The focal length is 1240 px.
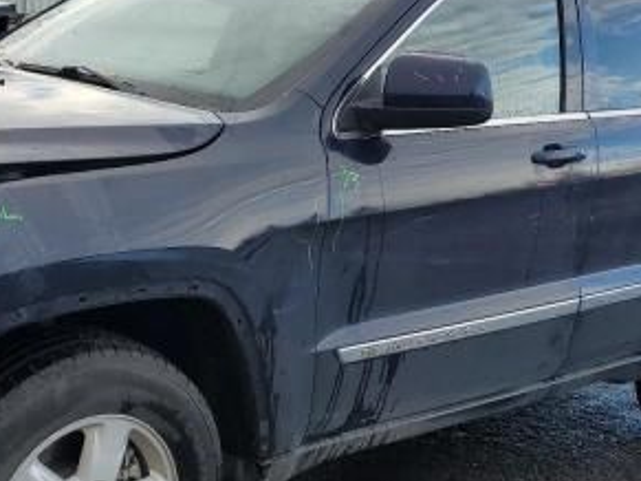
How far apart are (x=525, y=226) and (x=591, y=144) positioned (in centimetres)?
46

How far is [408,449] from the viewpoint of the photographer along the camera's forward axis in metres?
4.82

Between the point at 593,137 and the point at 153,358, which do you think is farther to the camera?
the point at 593,137

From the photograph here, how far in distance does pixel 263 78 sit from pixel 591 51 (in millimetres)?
1395

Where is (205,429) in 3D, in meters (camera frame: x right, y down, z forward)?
(-0.28, 0.47, 3.07)

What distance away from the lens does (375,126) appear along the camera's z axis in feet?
11.1

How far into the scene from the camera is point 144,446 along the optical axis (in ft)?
9.89

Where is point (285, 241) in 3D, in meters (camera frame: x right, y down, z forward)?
(-0.09, 0.00, 3.18)

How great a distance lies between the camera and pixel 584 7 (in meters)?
4.34

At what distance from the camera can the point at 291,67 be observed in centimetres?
348

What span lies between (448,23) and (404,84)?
0.56 metres

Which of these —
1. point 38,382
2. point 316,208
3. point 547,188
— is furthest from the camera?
point 547,188

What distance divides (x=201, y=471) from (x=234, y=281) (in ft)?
1.60

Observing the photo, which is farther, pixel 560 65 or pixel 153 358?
pixel 560 65

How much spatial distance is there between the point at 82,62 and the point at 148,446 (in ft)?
4.57

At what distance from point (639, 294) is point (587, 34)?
0.91 m

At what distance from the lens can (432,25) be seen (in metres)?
3.75

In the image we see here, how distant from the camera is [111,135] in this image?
9.63 ft

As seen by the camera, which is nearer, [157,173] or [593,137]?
[157,173]

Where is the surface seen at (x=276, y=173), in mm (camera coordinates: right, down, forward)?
(-114, -172, 3184)

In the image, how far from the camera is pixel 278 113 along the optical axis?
10.8 feet

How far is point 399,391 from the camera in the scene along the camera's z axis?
3.63m

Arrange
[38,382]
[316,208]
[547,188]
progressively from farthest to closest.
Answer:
[547,188] > [316,208] > [38,382]
